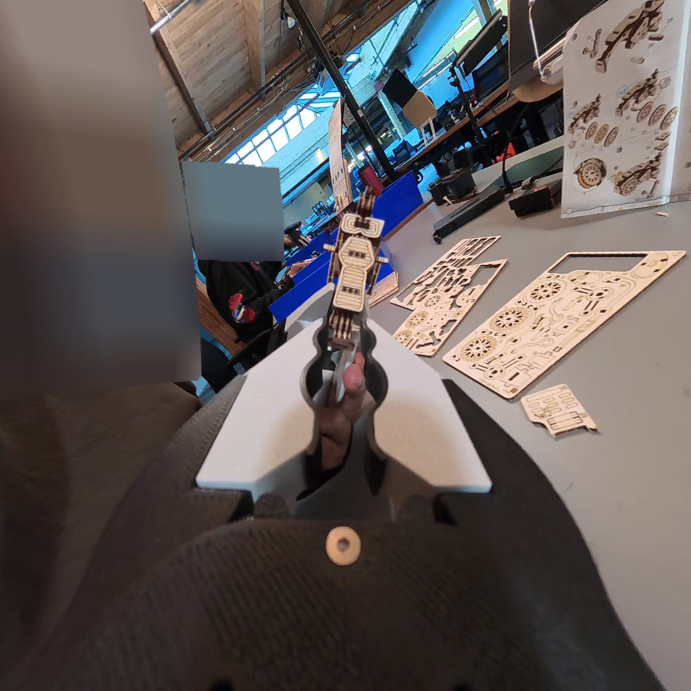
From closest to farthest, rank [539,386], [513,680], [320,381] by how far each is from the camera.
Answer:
[513,680], [320,381], [539,386]

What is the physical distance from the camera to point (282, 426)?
0.077 meters

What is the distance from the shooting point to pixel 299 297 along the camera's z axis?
63.2 centimetres

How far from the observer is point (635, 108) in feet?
0.814

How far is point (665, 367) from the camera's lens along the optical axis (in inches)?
6.41

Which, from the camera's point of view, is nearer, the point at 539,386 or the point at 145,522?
the point at 145,522

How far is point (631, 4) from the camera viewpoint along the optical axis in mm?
225

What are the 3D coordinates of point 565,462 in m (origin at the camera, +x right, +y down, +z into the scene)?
(0.121, 0.064, 0.159)

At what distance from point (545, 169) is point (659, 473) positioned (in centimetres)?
54.5

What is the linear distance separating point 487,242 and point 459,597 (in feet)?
1.559

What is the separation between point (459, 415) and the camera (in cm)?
8.0

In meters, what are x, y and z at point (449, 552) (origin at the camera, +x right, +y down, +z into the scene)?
(0.018, 0.035, 0.049)

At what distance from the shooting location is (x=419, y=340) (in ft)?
1.126

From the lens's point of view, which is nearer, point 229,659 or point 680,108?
point 229,659

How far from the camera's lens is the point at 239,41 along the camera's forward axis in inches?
160.70

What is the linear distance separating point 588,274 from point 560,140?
0.523 m

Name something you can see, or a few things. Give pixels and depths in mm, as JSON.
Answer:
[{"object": "small broken-off panel", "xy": [559, 409], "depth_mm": 179}, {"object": "wooden model assembly", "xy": [355, 269], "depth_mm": 145}, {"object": "upright instruction sheet", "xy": [621, 112], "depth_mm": 256}]

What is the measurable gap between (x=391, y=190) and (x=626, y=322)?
860mm
